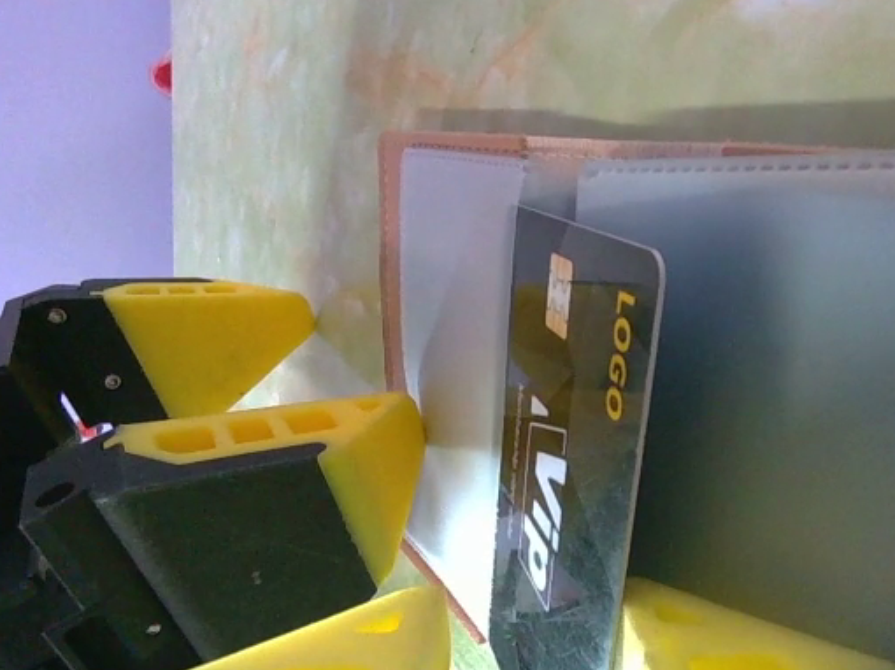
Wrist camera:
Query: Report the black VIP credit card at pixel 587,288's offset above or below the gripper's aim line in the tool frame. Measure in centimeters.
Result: Move the gripper 4.2 cm up.
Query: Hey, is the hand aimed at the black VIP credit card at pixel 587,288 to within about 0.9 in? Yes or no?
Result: No
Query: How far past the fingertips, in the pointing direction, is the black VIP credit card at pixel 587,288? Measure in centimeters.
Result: Still 1.4 cm.
